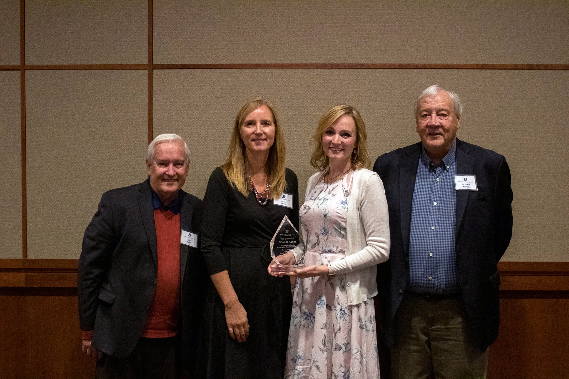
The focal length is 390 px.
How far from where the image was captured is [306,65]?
259 cm

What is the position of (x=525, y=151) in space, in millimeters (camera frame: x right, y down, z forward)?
(1603, -255, 2605)

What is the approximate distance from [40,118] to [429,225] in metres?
2.55

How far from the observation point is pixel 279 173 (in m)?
2.05

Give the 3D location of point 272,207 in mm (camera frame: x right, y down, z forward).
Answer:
(-62, 89, 1964)

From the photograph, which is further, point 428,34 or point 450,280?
point 428,34

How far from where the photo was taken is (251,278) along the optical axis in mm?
1895

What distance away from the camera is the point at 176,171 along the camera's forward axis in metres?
1.99

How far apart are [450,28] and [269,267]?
201cm

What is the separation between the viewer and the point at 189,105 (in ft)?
8.53

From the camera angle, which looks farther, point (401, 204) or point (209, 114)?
point (209, 114)

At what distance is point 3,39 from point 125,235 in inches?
71.5

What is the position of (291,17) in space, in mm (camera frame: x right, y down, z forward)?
(47, -1137, 2598)

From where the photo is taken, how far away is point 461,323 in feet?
6.21

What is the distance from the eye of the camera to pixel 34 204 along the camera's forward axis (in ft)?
8.67

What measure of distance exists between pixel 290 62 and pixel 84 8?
1.43m

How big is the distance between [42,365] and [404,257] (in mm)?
2479

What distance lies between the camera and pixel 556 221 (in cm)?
262

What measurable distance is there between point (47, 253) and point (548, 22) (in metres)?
3.70

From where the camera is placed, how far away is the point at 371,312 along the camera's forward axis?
1.84m
